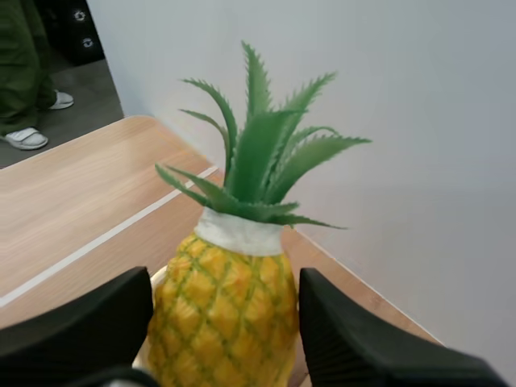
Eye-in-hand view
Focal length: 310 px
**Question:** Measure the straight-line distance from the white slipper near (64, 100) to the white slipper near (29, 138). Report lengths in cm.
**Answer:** Approximately 38.1 centimetres

